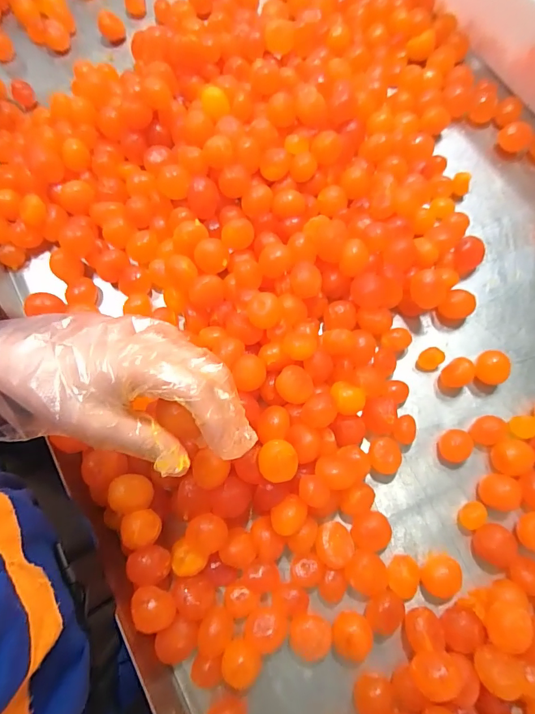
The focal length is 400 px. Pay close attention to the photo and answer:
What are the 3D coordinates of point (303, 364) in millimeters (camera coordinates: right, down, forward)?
(31, 7, 339)

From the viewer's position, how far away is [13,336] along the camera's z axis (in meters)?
0.243

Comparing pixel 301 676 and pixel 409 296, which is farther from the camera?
pixel 409 296

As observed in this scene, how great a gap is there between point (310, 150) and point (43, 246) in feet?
0.959

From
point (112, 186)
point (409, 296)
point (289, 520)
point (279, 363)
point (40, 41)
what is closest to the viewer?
point (289, 520)

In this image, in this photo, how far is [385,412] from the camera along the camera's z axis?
0.336 metres

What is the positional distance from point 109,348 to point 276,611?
0.239 metres

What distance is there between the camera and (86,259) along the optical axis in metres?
0.400

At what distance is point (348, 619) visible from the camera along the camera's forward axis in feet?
0.983

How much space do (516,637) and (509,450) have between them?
13.8 centimetres

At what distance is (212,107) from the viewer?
0.412 metres

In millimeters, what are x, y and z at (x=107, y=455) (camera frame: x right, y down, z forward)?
(-127, 79, 318)

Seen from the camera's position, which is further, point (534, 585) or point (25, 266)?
point (25, 266)

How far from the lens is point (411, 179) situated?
41.0cm

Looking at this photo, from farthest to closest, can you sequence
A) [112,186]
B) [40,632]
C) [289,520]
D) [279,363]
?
1. [112,186]
2. [279,363]
3. [289,520]
4. [40,632]

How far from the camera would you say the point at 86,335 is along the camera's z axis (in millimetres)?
226

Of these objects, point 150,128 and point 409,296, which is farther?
point 150,128

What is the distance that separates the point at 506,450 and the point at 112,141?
49.8 cm

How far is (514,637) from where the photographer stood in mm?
274

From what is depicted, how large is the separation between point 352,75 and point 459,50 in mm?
127

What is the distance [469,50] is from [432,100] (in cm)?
10.4

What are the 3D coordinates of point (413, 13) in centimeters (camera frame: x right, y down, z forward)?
(17.1, -39.9, 47.1)

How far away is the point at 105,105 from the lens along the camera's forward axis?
1.372 ft
